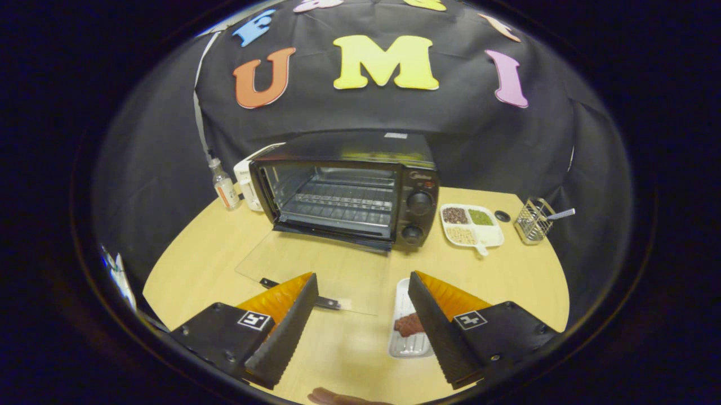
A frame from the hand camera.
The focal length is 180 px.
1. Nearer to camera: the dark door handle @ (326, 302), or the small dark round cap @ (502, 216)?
The dark door handle.
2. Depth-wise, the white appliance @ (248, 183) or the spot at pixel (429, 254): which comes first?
The spot at pixel (429, 254).
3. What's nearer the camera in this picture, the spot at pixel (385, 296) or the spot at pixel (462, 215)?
The spot at pixel (385, 296).
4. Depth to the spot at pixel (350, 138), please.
Roughly 38.5 cm.
